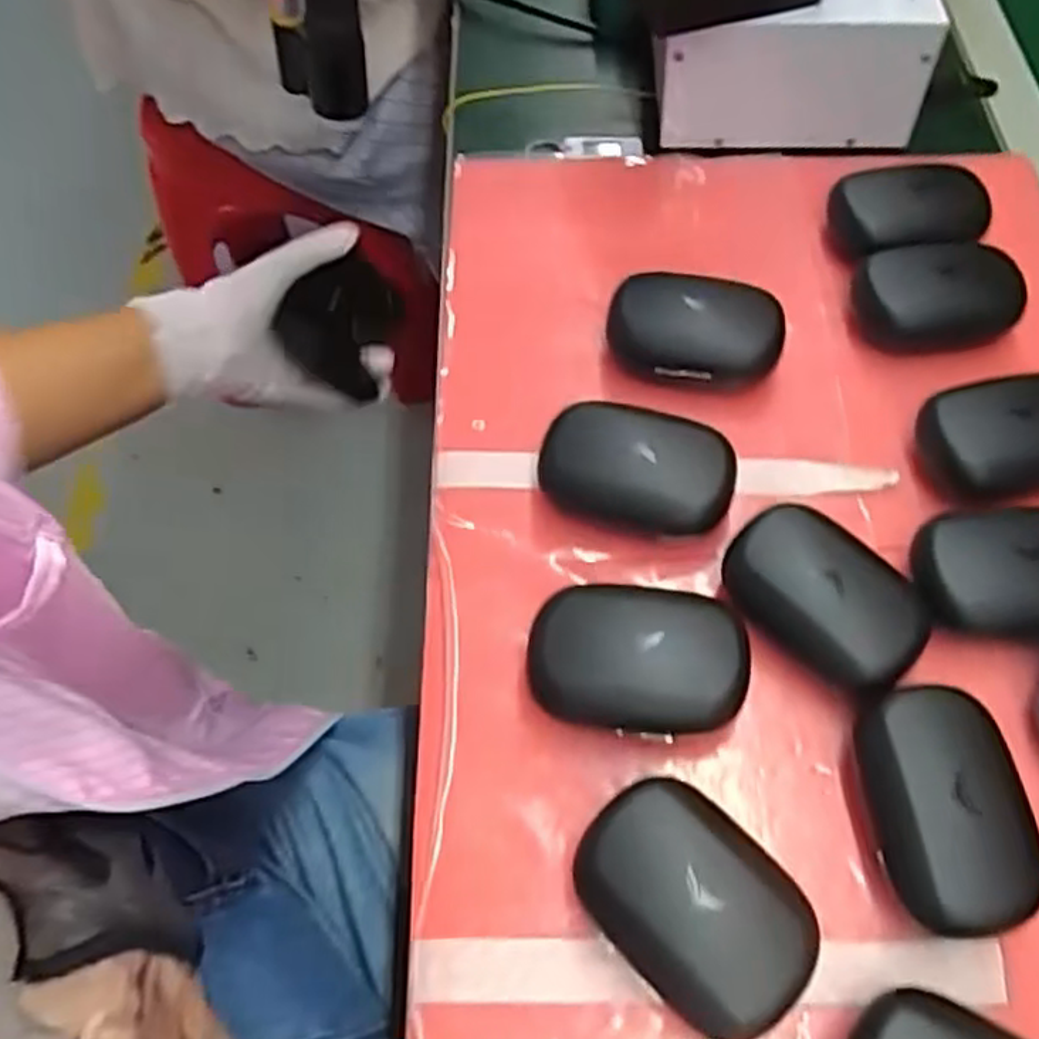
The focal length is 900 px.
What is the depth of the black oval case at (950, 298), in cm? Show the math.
Endpoints: (850, 306), (1026, 289)
True size ≈ 9.1 cm
Apparent size = √((1026 - 850)² + (306 - 289)²) = 177 px
Depth = focal length · true size / apparent size = 900 · 9.1 / 177 = 46.3 cm
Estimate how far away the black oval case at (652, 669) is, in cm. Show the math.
Endpoints: (526, 650), (750, 677)
True size ≈ 9.0 cm
Apparent size = √((750 - 526)² + (677 - 650)²) = 226 px
Depth = focal length · true size / apparent size = 900 · 9.0 / 226 = 35.8 cm
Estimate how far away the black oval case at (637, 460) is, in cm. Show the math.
Endpoints: (540, 448), (733, 491)
True size ≈ 8.8 cm
Apparent size = √((733 - 540)² + (491 - 448)²) = 198 px
Depth = focal length · true size / apparent size = 900 · 8.8 / 198 = 40.0 cm
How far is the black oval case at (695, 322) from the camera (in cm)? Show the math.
Endpoints: (606, 320), (785, 340)
True size ≈ 9.0 cm
Apparent size = √((785 - 606)² + (340 - 320)²) = 180 px
Depth = focal length · true size / apparent size = 900 · 9.0 / 180 = 45.0 cm
